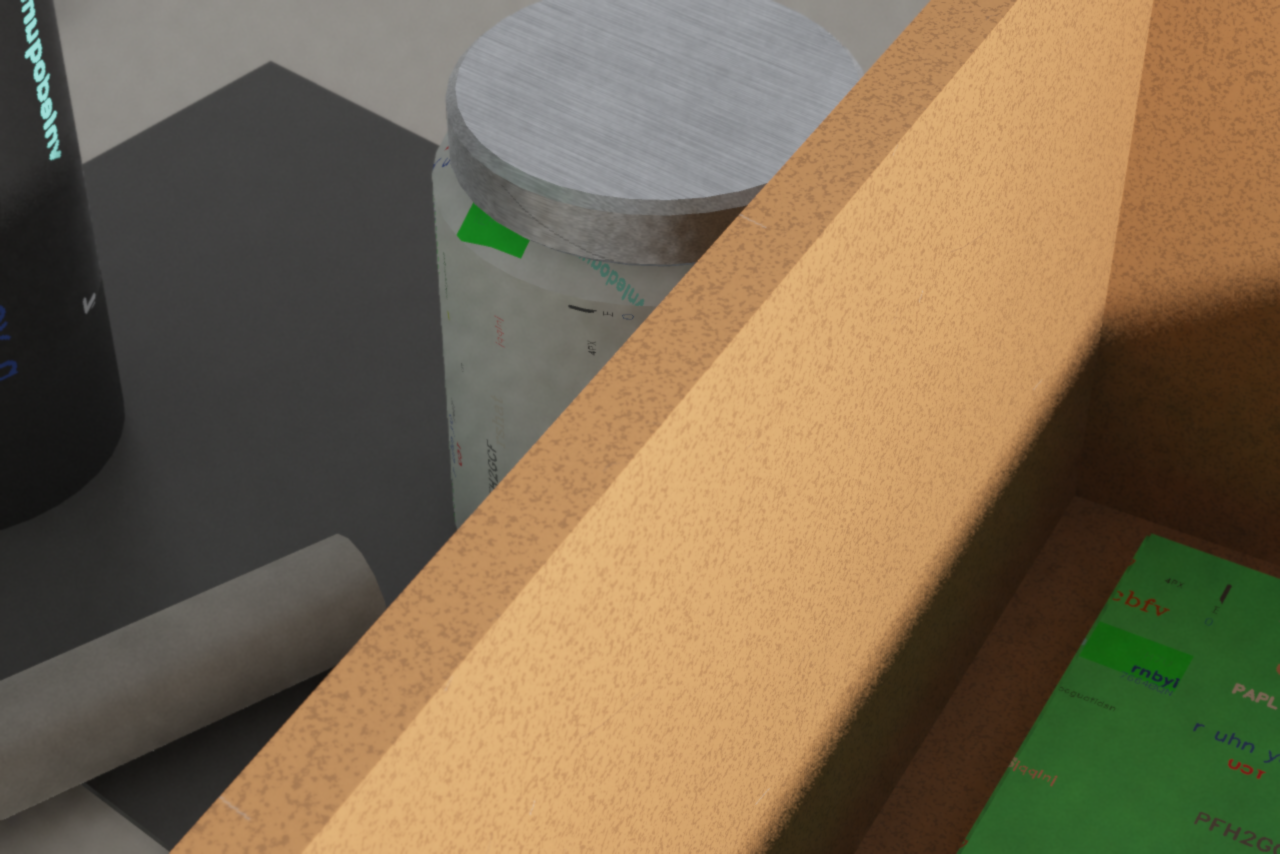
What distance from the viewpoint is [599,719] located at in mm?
315

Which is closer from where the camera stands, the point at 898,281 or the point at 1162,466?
the point at 898,281

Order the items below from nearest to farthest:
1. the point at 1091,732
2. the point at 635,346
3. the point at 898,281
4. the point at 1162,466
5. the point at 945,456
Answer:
the point at 635,346 < the point at 898,281 < the point at 945,456 < the point at 1091,732 < the point at 1162,466

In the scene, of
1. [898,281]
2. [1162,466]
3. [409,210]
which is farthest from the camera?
[409,210]

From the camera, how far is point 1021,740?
48.5 centimetres

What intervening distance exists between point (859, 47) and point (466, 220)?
0.854ft

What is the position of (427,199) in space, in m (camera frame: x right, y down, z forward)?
(-0.056, -0.059, 0.634)

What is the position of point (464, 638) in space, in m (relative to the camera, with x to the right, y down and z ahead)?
(-0.020, 0.024, 0.273)

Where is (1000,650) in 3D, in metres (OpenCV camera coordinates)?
(0.075, 0.047, 0.505)

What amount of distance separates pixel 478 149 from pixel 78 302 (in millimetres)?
120

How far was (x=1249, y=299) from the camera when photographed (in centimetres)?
48.8

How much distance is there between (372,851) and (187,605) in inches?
8.95

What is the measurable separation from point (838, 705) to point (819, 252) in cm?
11.2

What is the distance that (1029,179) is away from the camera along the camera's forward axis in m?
0.421

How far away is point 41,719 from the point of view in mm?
462

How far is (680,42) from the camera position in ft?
1.572

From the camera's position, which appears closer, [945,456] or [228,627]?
[945,456]

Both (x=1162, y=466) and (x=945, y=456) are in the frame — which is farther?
(x=1162, y=466)

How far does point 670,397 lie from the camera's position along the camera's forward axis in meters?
0.306

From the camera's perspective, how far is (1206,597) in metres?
0.499

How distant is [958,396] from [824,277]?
0.300ft

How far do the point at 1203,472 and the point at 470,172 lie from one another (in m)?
0.175

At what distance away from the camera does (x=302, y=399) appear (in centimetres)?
57.1
